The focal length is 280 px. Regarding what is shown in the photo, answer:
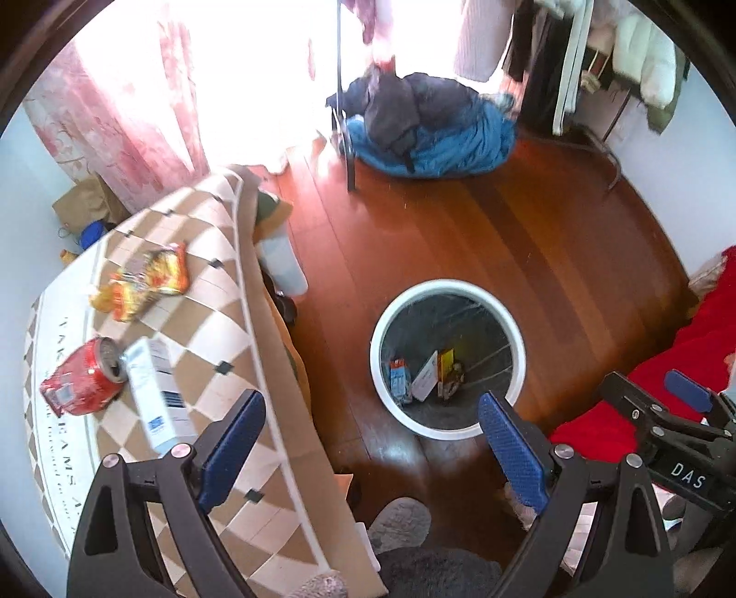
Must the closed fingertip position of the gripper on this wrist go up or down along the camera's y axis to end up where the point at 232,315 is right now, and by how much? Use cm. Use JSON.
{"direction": "up", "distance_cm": 3.1}

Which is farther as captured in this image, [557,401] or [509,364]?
[557,401]

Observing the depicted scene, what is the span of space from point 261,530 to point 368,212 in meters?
0.85

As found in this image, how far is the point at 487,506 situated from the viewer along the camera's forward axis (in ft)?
1.79

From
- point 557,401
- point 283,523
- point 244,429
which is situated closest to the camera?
point 244,429

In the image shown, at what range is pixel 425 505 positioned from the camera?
1.819ft

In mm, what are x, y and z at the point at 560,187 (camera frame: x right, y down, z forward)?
(831, -543, 943)

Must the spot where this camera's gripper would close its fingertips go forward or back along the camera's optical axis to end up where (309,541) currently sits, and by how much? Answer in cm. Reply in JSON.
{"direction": "forward", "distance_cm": 5.9}

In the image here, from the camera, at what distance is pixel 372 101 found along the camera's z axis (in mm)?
688

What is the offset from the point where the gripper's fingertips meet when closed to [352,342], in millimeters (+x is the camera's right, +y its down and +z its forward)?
(-44, 40, 576)

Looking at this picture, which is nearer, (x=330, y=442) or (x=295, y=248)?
(x=330, y=442)

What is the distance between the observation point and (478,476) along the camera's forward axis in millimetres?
579

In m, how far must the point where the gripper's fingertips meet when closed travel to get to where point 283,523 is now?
0.18

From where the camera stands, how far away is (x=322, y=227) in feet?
2.74

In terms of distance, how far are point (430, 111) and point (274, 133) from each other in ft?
1.69

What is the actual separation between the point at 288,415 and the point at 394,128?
0.77 metres

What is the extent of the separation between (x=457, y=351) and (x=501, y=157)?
735 mm

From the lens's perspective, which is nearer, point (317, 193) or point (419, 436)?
point (419, 436)

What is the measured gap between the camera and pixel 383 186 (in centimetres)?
89.8

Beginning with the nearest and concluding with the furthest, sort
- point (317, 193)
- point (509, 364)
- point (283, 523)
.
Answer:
1. point (283, 523)
2. point (509, 364)
3. point (317, 193)

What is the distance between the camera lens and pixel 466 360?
0.60 meters

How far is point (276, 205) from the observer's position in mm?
491

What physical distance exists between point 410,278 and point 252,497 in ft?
2.19

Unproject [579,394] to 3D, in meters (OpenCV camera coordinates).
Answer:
(0.623, 0.245, 0.644)

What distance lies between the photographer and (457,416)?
468 mm

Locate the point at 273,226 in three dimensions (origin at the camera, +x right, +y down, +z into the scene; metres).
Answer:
(-0.186, -0.167, 0.511)

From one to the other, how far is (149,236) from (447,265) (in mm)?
725
